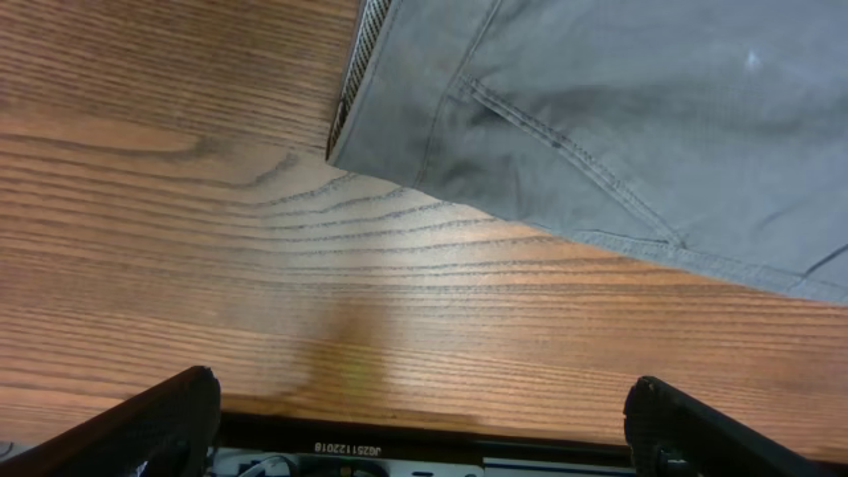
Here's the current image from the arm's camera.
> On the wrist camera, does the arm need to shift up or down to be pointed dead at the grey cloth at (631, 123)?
up
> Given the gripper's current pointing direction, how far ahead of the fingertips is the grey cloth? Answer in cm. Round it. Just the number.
14
